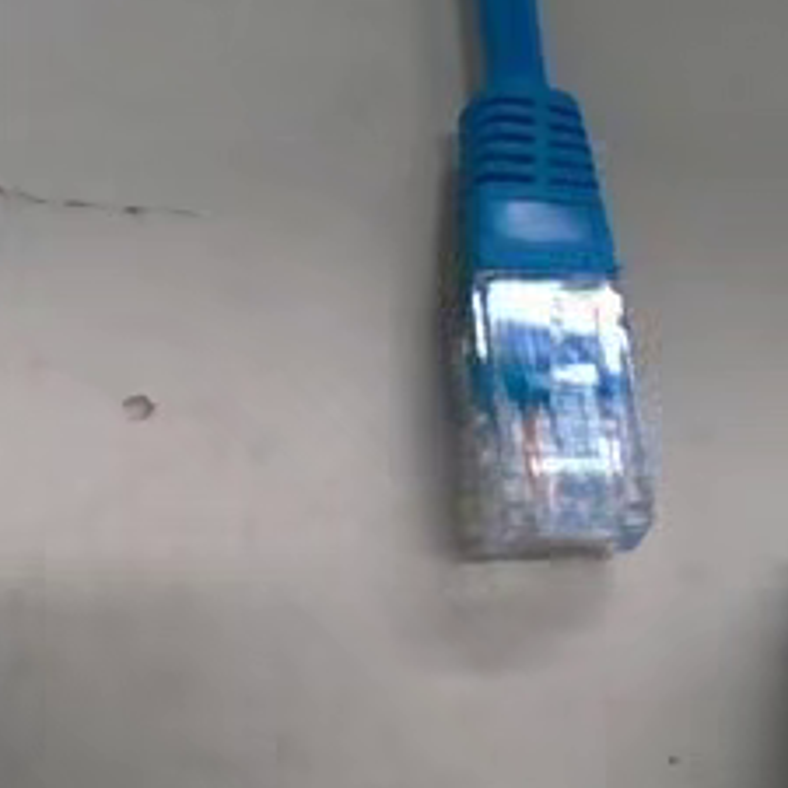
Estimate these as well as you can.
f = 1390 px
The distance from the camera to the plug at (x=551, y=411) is 0.103 meters.
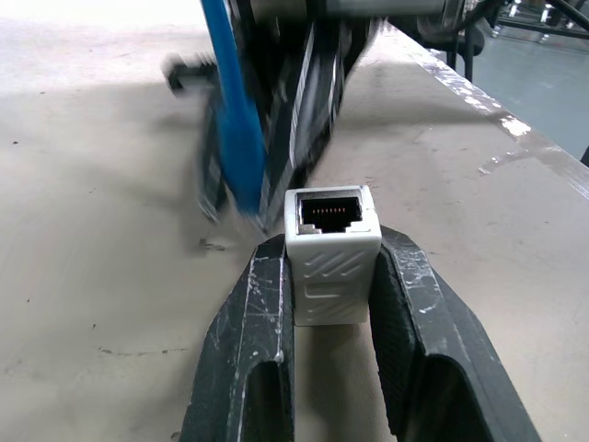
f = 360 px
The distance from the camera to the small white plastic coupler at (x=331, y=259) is 0.078 meters.
